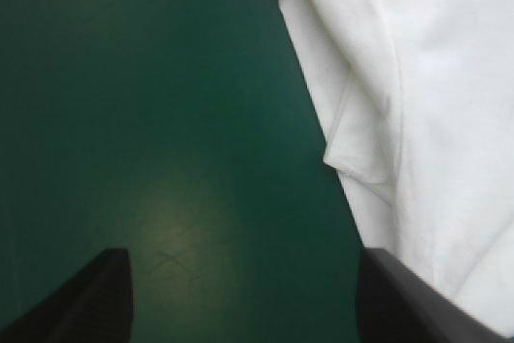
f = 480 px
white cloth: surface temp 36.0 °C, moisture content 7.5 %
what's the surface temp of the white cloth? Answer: 36.0 °C
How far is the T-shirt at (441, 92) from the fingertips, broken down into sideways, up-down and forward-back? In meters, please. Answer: 0.103 meters to the right / 0.014 meters up / 0.145 meters forward
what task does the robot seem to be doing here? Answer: Probably handling or folding cloth.
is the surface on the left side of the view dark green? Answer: Yes, dark green.
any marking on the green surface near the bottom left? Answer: There's a faint dark X-shaped mark on it, in a patch of glare.
